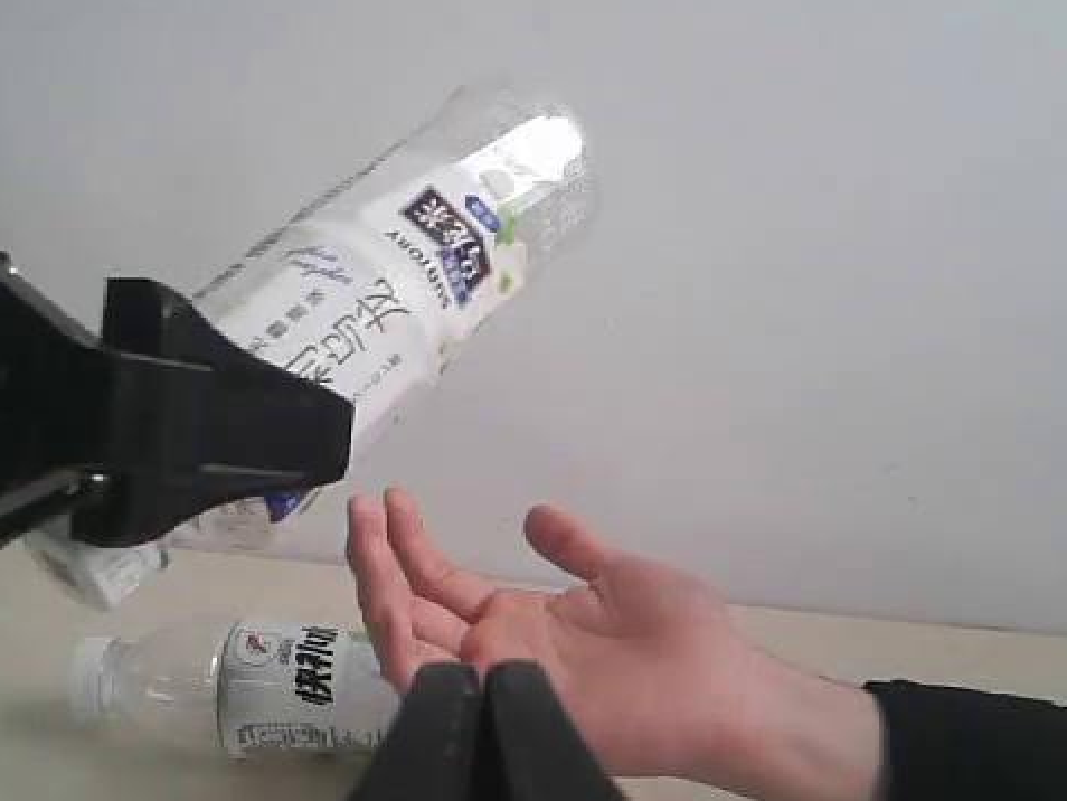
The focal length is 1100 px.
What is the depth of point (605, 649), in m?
0.36
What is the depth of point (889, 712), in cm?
35.0
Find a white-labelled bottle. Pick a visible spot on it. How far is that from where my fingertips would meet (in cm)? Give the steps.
Where the fingertips would meet: at (470, 728), depth ≈ 12.0 cm
White-labelled bottle: at (251, 685), depth ≈ 51.8 cm
Forward = object depth - fingertip depth = 51.8 - 12.0 = 39.8 cm
Right of the fingertips ≈ -10.4 cm
Down from the fingertips ≈ 8.6 cm
Straight-line distance = √(forward² + right² + down²) = √(39.8² + (-10.4)² + 8.6²) = 42.0 cm
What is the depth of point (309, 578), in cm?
74.2
